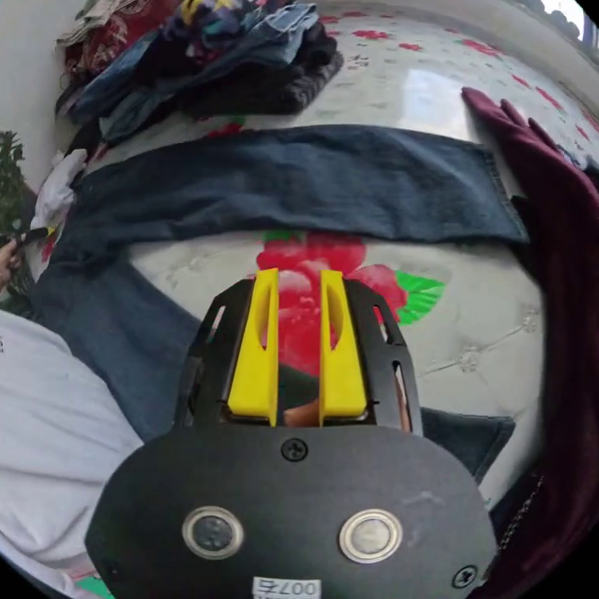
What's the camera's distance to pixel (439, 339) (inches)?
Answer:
around 10.4 in
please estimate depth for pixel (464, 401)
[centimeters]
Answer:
around 24.1 cm
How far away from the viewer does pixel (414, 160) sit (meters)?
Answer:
around 0.322 m
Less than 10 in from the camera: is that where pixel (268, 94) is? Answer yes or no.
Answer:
no
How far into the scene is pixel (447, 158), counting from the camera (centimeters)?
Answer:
around 31.5 cm
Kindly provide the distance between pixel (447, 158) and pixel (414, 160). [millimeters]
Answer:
around 75 mm
